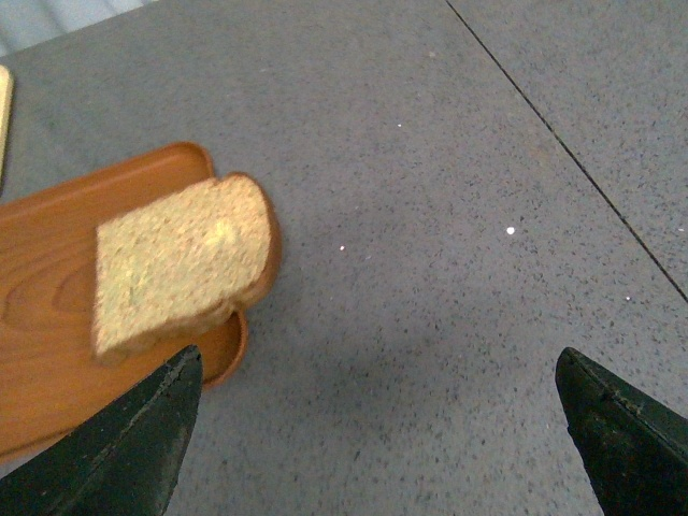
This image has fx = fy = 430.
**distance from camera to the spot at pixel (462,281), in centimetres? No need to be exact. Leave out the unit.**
28

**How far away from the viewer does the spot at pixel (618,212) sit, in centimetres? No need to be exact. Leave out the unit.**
29

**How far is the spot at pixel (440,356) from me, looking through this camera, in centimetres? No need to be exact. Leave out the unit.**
26

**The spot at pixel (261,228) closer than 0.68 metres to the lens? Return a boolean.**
True

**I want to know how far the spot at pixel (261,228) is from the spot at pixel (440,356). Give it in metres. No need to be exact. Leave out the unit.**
0.14

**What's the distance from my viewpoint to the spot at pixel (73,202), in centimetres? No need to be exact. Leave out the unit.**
38

